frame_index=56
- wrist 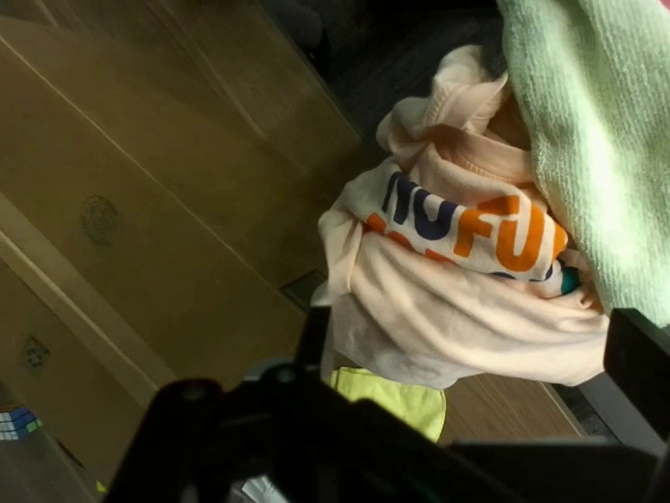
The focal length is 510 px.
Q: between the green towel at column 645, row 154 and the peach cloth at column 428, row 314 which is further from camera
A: peach cloth
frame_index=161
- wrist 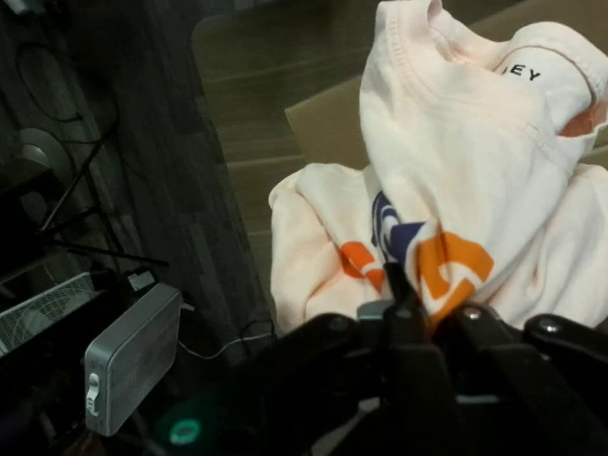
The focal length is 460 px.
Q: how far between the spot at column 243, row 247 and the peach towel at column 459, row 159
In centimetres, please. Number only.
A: 195.8
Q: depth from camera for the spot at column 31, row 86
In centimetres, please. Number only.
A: 208.7
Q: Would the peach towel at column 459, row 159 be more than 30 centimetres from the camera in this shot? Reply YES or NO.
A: NO.
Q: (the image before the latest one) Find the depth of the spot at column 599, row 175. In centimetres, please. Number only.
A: 22.8
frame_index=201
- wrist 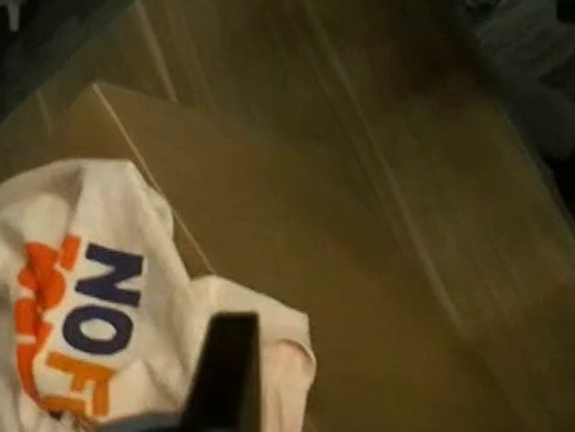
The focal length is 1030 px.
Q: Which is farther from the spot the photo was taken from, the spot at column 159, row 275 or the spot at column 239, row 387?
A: spot at column 159, row 275
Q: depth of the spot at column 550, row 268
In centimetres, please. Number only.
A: 75.4
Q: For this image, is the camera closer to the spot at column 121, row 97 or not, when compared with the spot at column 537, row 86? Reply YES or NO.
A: YES.
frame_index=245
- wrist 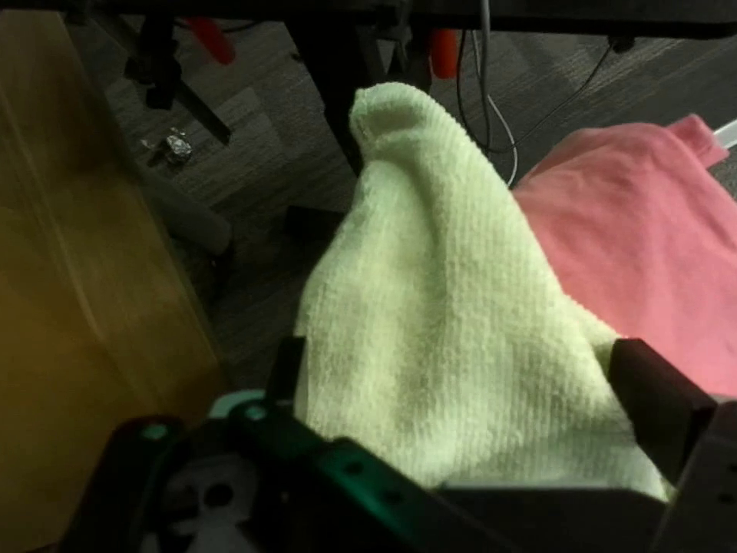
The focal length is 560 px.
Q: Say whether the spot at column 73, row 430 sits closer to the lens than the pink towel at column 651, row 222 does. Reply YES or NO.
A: NO.
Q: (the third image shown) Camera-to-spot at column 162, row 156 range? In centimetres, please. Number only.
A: 66.2
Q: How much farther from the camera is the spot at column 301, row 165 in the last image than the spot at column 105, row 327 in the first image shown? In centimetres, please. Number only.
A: 89.1
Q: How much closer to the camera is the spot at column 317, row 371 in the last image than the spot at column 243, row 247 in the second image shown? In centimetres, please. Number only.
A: 193.1
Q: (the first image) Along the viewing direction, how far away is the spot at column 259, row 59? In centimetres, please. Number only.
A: 71.2
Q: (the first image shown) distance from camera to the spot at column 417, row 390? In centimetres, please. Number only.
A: 71.5
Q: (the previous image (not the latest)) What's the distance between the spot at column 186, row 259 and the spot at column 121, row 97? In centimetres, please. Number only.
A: 14.1
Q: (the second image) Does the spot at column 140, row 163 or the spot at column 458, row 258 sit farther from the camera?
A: spot at column 140, row 163
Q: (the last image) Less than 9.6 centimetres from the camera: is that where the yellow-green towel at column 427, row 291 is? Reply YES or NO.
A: NO.
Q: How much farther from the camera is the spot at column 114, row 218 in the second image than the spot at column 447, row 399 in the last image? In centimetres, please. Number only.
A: 212.6
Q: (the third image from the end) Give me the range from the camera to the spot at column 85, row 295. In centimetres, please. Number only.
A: 254.3
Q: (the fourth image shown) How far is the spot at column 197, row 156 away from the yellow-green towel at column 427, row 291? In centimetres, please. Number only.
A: 147.6
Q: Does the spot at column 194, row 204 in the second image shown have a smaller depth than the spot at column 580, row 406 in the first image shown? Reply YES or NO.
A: NO.
